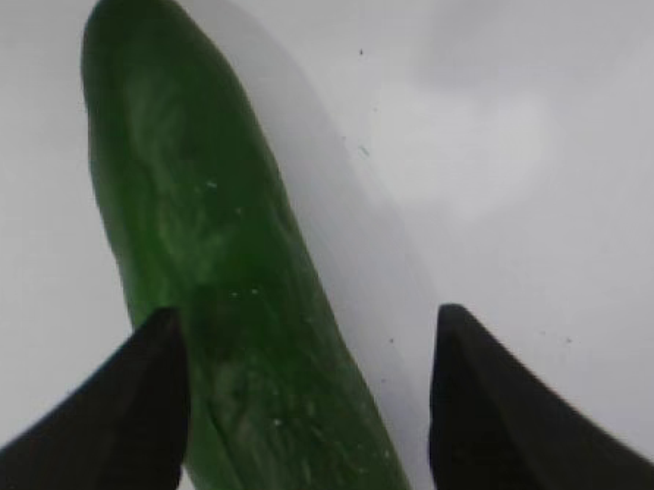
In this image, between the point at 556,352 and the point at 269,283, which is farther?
the point at 556,352

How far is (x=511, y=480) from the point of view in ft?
0.27

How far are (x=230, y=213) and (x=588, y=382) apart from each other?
0.497 feet

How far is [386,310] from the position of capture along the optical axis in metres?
0.21

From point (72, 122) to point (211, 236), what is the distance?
0.173 feet

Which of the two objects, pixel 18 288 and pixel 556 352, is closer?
pixel 18 288

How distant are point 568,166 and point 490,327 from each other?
55 mm

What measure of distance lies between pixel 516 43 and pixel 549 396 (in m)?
0.14

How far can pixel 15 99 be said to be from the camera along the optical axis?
6.36 inches

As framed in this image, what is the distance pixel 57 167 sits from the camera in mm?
168

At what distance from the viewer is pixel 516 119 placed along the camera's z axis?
21.3cm

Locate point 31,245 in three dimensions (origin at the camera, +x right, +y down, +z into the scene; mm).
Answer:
(-69, 0, 169)

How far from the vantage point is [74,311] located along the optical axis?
0.17 meters

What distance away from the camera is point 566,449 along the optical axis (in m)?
0.08

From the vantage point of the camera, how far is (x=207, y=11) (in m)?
0.17

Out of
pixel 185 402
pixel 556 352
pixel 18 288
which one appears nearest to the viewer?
pixel 185 402

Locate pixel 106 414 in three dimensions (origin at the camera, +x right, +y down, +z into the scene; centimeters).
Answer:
(-2.6, 2.0, 8.5)

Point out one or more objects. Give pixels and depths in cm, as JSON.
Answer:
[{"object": "cucumber", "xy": [225, 317], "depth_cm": 13.9}]
